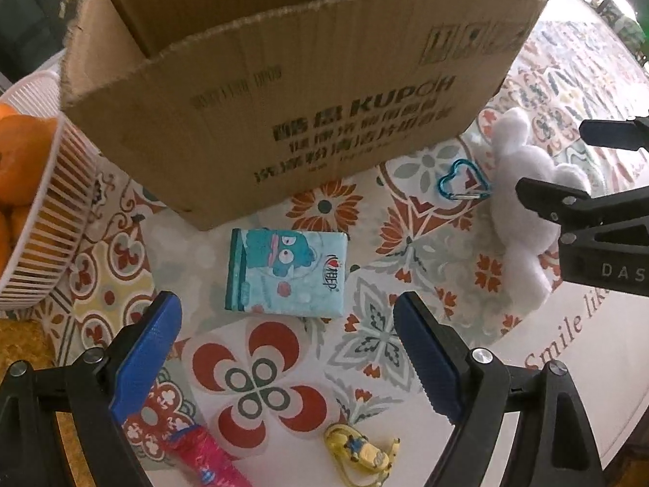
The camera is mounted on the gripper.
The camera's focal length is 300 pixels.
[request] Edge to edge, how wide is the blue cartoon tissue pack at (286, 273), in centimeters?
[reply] 7 centimeters
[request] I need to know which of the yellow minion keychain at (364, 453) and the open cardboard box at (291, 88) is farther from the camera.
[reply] The yellow minion keychain
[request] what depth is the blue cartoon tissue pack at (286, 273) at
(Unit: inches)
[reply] 7 inches
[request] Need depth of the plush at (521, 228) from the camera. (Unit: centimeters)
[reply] 15 centimeters
